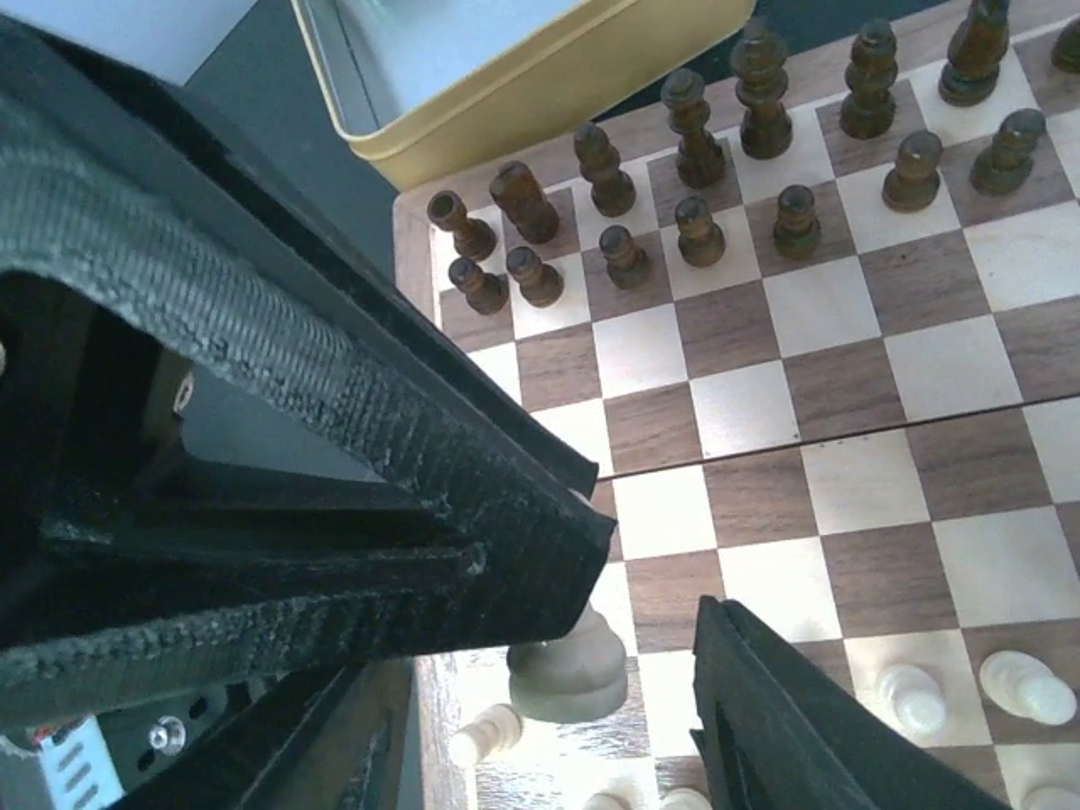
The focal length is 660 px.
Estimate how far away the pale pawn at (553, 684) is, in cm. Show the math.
True span ≈ 1.7 cm
Opposite edges: (513, 707), (624, 645)
Span in the image = sqrt((624 - 513)^2 + (707 - 645)^2) = 127 px
Depth = focal length * true span / span in the image = 660 * 1.7 / 127 = 8.8 cm
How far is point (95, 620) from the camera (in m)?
0.06
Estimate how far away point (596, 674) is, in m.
0.08
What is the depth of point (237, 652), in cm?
6.6
